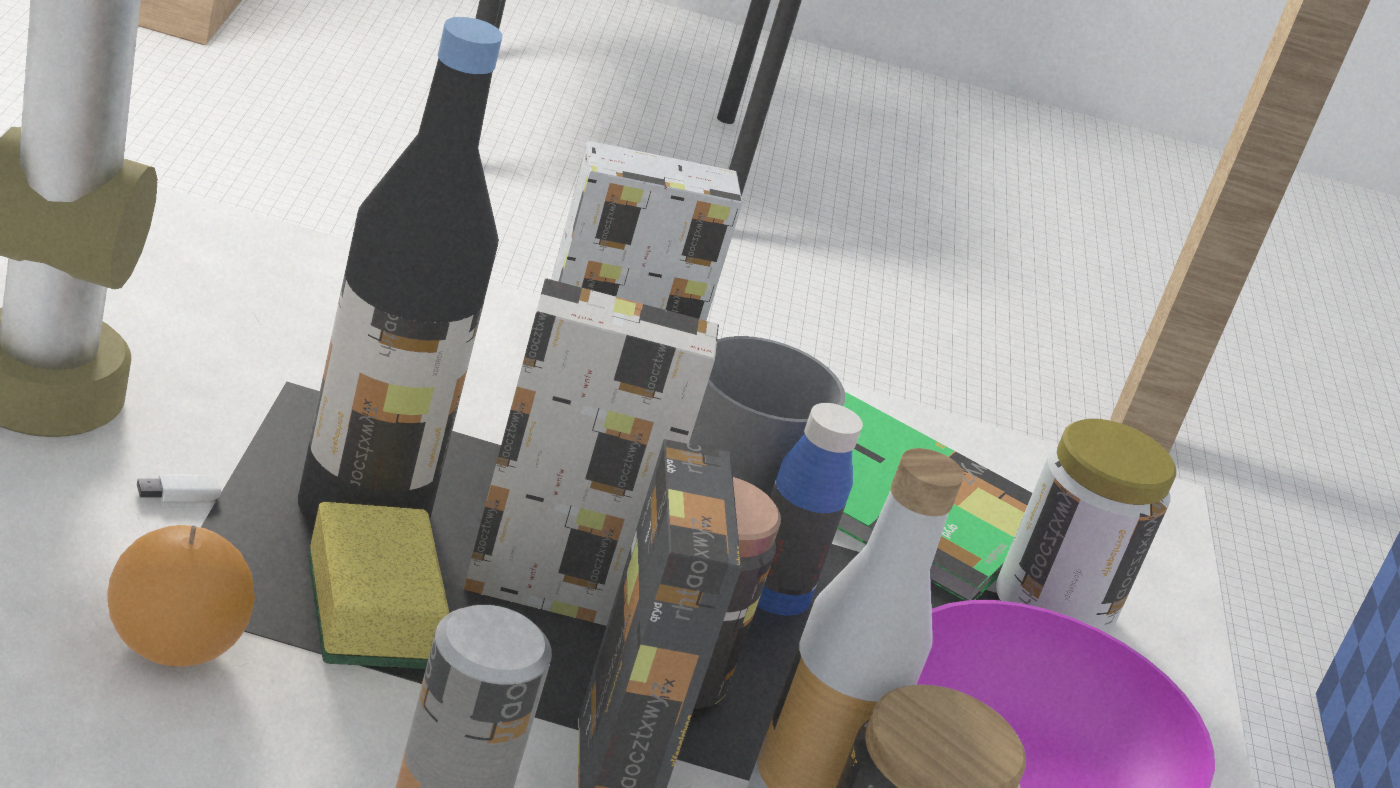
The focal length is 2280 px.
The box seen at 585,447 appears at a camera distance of 1.21 m.
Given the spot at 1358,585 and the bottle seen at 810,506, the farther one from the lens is the spot at 1358,585.
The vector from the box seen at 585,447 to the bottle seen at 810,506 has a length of 0.15 m.
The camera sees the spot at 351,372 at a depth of 1.22 m.
